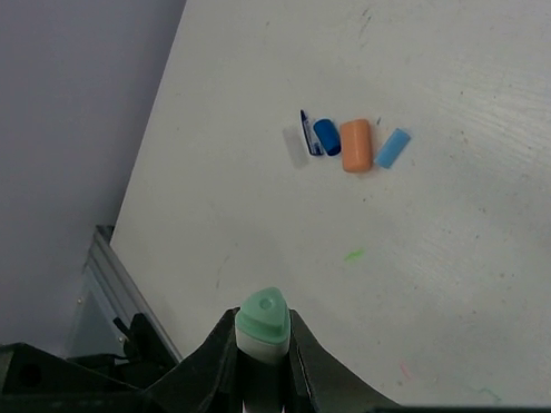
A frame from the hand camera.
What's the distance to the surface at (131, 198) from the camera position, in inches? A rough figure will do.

25 inches

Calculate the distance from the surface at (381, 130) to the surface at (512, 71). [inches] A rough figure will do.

4 inches

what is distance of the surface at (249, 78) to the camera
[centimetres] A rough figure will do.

47 centimetres

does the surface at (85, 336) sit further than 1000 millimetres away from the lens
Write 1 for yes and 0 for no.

0

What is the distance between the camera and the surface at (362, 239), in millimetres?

357 millimetres

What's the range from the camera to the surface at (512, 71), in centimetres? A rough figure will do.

29 centimetres

